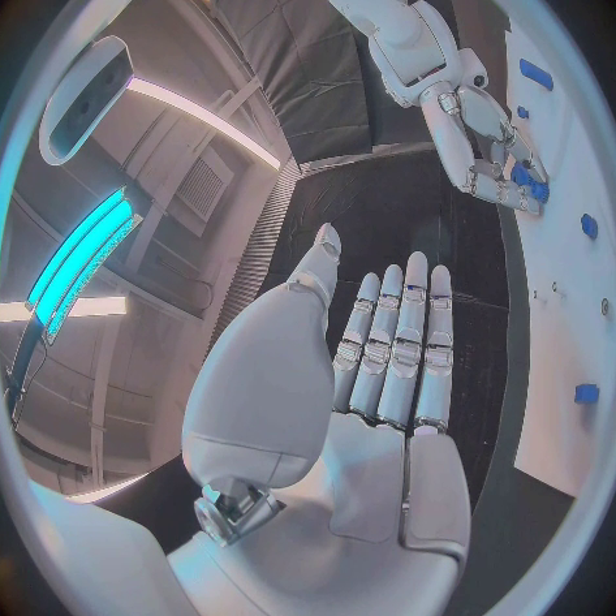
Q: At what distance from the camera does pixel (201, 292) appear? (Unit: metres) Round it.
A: Depth: 1.76 m.
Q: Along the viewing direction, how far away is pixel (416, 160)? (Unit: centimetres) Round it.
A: I'd estimate 81 cm.
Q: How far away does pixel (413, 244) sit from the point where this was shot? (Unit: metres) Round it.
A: Estimated at 0.70 m.
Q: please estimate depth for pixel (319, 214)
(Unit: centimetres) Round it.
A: It's 114 cm away.
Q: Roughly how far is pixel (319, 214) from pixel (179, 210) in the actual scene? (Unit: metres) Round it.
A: I'd say 1.51 m.
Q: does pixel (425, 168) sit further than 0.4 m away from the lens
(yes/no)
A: yes
